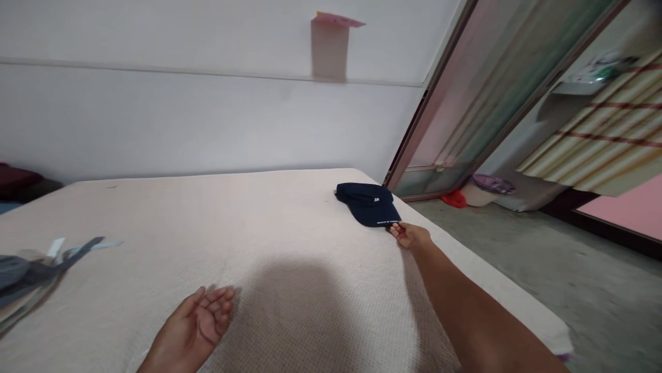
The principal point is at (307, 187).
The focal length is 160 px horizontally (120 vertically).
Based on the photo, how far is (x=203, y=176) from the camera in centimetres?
65.9

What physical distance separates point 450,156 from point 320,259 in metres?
1.26

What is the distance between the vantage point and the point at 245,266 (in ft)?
1.22

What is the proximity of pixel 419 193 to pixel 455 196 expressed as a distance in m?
0.29

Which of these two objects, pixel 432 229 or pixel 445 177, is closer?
pixel 432 229

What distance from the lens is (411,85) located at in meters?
0.72

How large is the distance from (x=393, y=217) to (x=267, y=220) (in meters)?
0.40

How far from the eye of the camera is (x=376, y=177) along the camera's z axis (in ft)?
3.52

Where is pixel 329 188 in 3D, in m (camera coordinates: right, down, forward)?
(0.091, 0.005, 0.666)

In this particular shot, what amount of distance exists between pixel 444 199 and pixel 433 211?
0.743 ft

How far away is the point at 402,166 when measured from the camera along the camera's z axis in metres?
1.00

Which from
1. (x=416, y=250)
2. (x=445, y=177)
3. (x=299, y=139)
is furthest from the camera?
(x=445, y=177)

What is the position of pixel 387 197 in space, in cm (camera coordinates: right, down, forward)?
(27.9, 4.8, 56.5)

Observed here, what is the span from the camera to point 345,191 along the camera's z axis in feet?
1.87

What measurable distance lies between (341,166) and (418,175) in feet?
2.16

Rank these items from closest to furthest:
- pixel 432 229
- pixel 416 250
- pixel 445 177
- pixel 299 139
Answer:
pixel 416 250 → pixel 432 229 → pixel 299 139 → pixel 445 177

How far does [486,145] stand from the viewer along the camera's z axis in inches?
44.16

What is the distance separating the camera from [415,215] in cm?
56.8

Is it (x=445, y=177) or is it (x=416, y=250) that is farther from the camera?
(x=445, y=177)

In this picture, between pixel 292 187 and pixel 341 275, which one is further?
pixel 292 187

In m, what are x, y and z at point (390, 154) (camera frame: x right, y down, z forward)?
(0.496, -0.259, 0.974)

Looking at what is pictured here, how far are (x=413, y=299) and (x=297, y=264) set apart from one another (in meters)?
0.25

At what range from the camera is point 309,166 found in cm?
88.3
